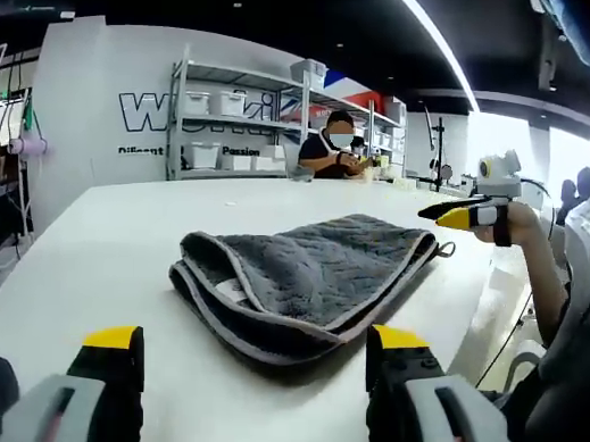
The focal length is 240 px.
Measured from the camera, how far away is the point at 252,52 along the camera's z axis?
2.661 m

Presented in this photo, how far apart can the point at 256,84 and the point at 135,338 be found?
3101 mm

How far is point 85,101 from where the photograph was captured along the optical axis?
4.950 ft

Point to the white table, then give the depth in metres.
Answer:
(135, 240), 0.334 metres

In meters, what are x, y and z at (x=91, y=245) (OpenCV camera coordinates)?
(-0.325, 0.042, 0.281)

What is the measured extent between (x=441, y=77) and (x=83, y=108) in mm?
5994

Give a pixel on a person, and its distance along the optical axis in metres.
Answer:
(334, 148), 1.817 metres

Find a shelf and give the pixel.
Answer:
(238, 122)

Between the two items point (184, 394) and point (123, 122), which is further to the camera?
point (123, 122)

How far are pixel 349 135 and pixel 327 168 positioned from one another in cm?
34.8

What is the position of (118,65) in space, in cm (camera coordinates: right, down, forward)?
(-183.0, -170.9, 163.5)

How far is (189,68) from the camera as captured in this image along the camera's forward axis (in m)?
1.861

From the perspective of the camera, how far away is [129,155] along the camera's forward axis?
2056mm

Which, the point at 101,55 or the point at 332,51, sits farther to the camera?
the point at 332,51

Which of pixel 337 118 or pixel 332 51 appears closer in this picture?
pixel 337 118

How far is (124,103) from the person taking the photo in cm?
185.1

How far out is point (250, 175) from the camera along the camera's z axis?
2.600 metres

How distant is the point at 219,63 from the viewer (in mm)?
2423

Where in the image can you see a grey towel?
(298, 285)

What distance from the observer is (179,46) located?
2.027m

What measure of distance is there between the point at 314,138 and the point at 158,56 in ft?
6.800
